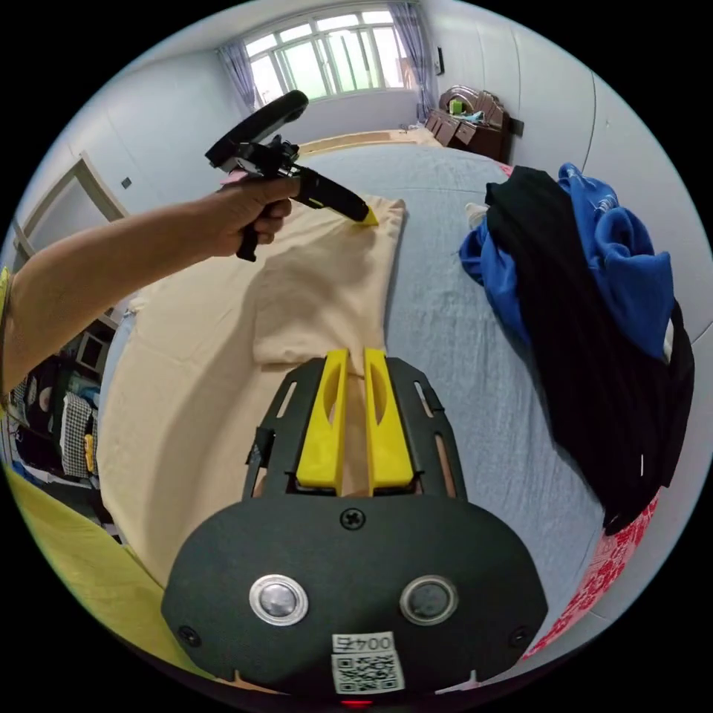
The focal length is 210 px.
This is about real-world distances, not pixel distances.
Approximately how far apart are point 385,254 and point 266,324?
6.04 inches

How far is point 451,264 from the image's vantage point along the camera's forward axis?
21.4cm

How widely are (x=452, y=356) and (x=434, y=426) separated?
4.61 inches

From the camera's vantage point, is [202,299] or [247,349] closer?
[247,349]

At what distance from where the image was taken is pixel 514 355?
16.3 cm

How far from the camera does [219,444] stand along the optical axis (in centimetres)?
17.4

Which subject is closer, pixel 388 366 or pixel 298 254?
pixel 388 366

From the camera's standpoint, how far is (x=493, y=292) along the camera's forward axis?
0.17 metres

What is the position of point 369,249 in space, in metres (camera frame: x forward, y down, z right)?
(0.221, -0.129, 0.013)

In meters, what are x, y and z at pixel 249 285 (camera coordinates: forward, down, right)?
(0.252, -0.104, -0.151)

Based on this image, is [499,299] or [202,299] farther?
[202,299]

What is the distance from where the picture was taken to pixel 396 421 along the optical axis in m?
0.08

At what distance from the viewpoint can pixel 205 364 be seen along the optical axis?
0.22m

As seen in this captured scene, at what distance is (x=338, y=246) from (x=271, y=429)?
242 millimetres

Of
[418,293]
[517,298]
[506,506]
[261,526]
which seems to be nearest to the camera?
[261,526]

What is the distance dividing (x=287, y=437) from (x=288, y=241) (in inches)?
11.92

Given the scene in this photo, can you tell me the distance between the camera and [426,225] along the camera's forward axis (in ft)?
0.81

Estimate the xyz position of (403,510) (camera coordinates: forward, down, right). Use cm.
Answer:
(4.6, 4.0, 1.2)

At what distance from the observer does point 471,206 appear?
0.709 feet

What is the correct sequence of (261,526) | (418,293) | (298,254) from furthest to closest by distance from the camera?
(298,254) → (418,293) → (261,526)

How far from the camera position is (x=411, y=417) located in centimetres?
7.8

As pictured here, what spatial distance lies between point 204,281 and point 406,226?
34.3cm

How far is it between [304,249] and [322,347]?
0.527 ft
